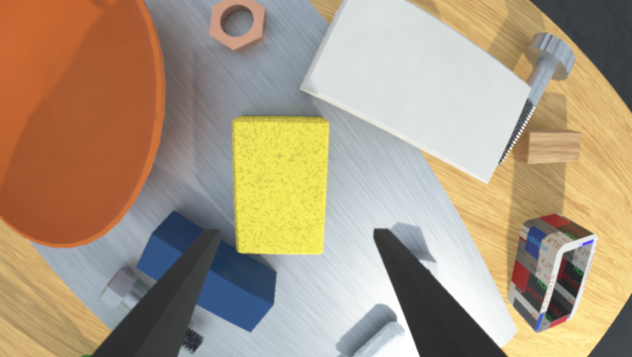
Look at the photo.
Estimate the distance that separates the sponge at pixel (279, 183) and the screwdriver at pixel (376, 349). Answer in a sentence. The screwdriver at pixel (376, 349) lies at a distance from the sponge at pixel (279, 183) of about 17 cm.
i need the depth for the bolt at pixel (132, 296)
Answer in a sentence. From the look of it, the bolt at pixel (132, 296) is 21 cm from the camera.
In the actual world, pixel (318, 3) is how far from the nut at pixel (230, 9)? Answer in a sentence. The vector from pixel (318, 3) to the nut at pixel (230, 9) has a length of 6 cm.
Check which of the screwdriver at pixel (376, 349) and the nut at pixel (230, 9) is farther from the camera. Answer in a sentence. Ranking the screwdriver at pixel (376, 349) and the nut at pixel (230, 9) by depth, the farther comes out as the screwdriver.
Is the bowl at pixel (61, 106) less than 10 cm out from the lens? No
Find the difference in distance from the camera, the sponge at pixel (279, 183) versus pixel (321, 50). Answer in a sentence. The distance from the camera to the sponge at pixel (279, 183) exceeds that to pixel (321, 50) by 6 cm.
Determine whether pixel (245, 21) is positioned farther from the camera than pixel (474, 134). Yes
